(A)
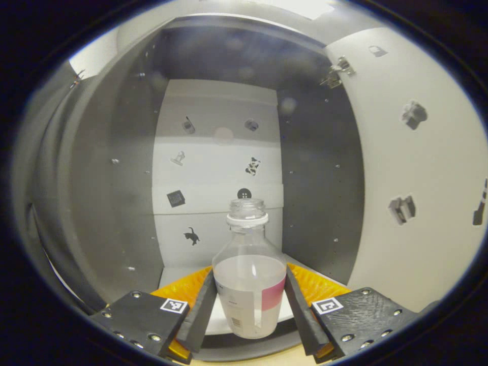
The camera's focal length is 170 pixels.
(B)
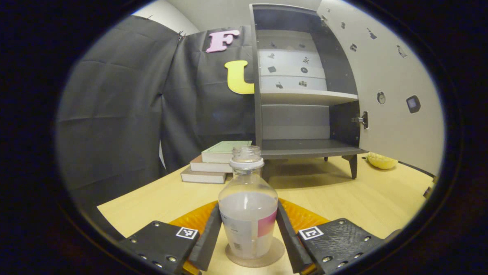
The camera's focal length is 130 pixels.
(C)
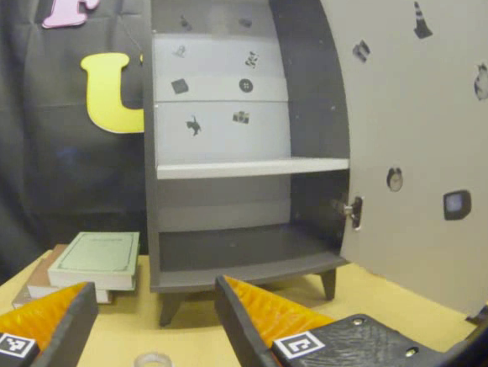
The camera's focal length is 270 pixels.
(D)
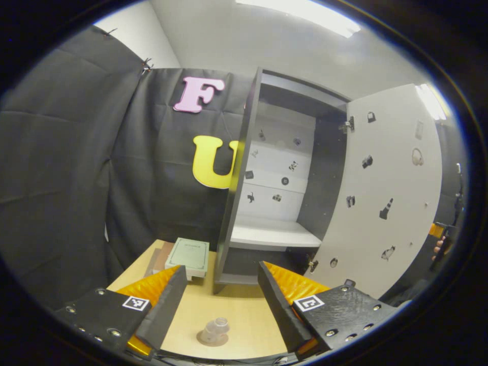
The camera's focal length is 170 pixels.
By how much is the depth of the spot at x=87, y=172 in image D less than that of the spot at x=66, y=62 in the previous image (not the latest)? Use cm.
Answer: 11 centimetres.
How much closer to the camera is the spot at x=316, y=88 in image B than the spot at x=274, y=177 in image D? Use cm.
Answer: 20 centimetres.
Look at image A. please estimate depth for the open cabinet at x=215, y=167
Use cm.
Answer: 42 centimetres.
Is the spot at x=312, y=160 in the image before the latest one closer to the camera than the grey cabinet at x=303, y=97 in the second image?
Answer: No.
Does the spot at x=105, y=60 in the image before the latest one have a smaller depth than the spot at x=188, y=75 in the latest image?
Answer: Yes.
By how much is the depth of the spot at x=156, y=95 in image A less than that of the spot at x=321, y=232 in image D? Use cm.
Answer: 25 centimetres.
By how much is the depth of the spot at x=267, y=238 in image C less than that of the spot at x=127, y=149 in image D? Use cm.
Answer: 12 centimetres.
